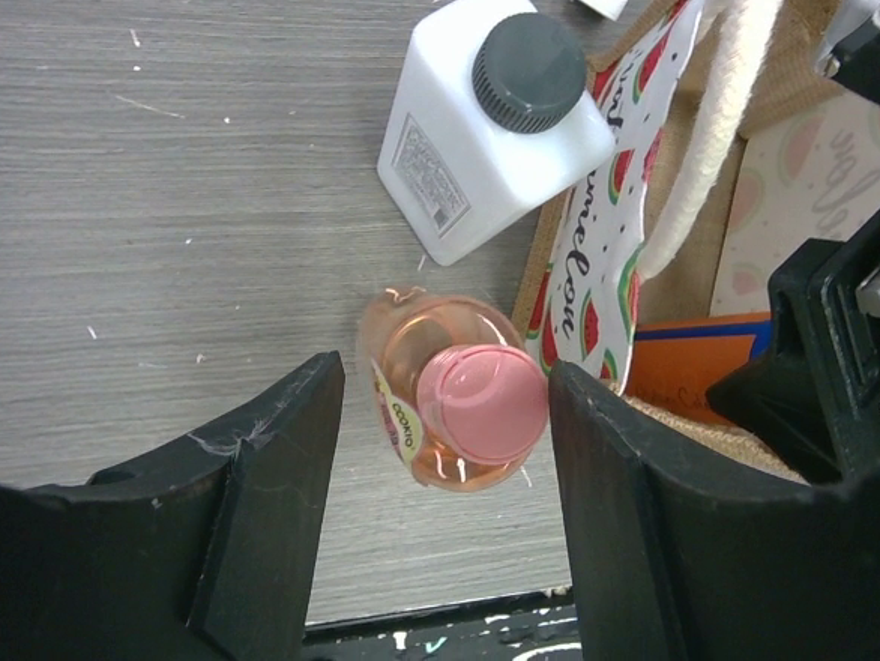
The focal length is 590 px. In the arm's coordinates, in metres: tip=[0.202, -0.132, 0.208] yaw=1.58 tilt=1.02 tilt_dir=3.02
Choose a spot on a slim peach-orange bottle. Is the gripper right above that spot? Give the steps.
Slim peach-orange bottle: at (460, 391)
Going straight down, the gripper lands at: (443, 369)
Error right in the image ≈ 0.004 m
Error up in the image ≈ -0.005 m
Image right, in the arm's axes = (cos(yaw), sin(yaw)) = (cos(1.58), sin(1.58)) = (-0.009, 1.000)
Image up, in the arm's axes = (-sin(yaw), cos(yaw)) = (-1.000, -0.009)
Move = error right × image right + error up × image up = 0.004 × (-0.009, 1.000) + (-0.005) × (-1.000, -0.009) = (0.005, 0.004) m
Target = tip + move = (0.202, -0.132) + (0.005, 0.004) = (0.207, -0.128) m
Distance to move = √(0.005² + 0.004²) = 0.006 m
Lined up (within 0.02 m)? 0.006 < 0.02, so yes
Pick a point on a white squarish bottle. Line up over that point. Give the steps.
White squarish bottle: at (497, 126)
Going straight down, the gripper lands at: (443, 369)
Error right in the image ≈ 0.024 m
Error up in the image ≈ 0.080 m
Image right, in the arm's axes = (cos(yaw), sin(yaw)) = (cos(1.58), sin(1.58)) = (-0.009, 1.000)
Image up, in the arm's axes = (-sin(yaw), cos(yaw)) = (-1.000, -0.009)
Move = error right × image right + error up × image up = 0.024 × (-0.009, 1.000) + 0.080 × (-1.000, -0.009) = (-0.080, 0.023) m
Target = tip + move = (0.202, -0.132) + (-0.080, 0.023) = (0.122, -0.109) m
Distance to move = √((-0.080)² + 0.023²) = 0.083 m
Already lined up (within 0.02 m)? 0.083 ≥ 0.02, so no
